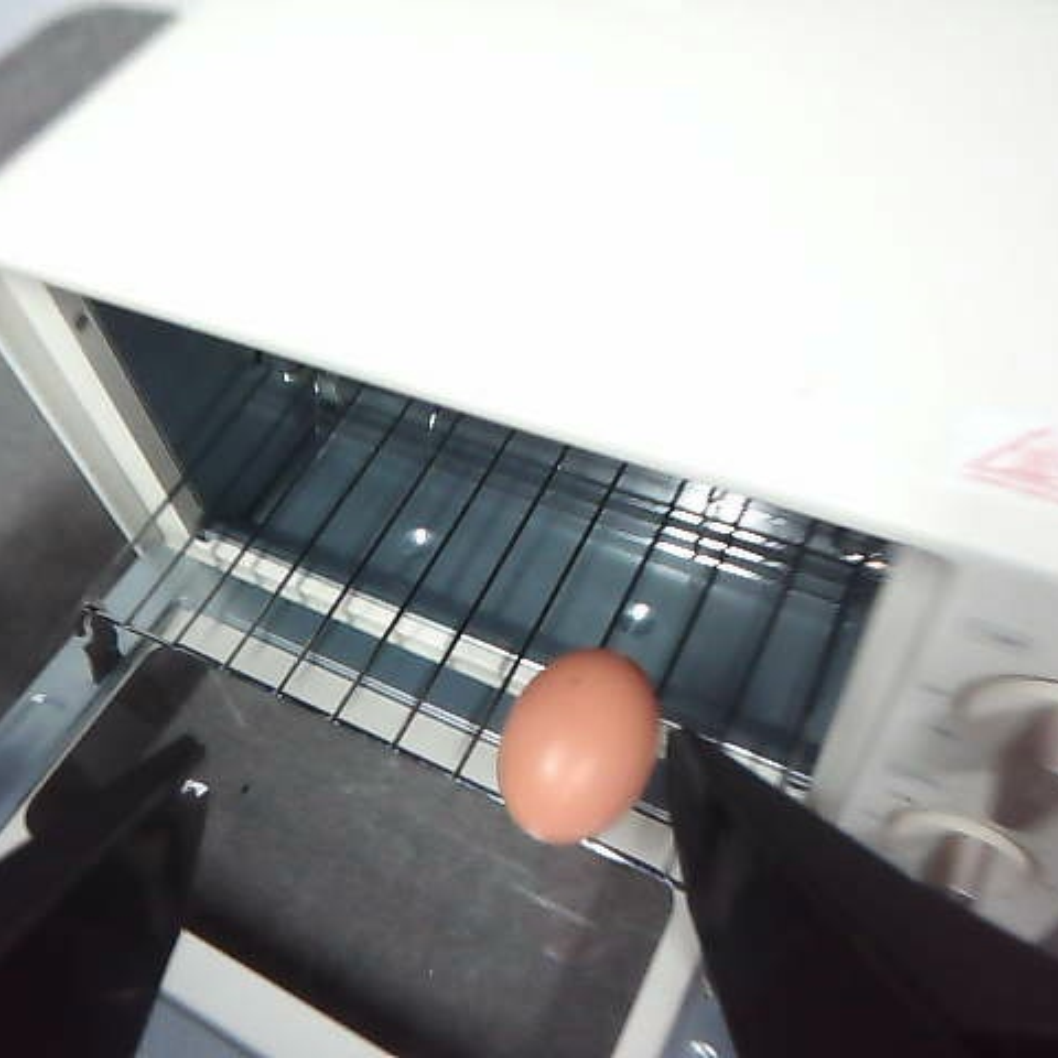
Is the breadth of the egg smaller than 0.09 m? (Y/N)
Y.
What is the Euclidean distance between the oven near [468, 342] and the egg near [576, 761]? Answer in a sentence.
distance from the oven near [468, 342] to the egg near [576, 761] is roughly 0.109 m
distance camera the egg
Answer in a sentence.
The z-distance from the camera to the egg is 0.254 m.
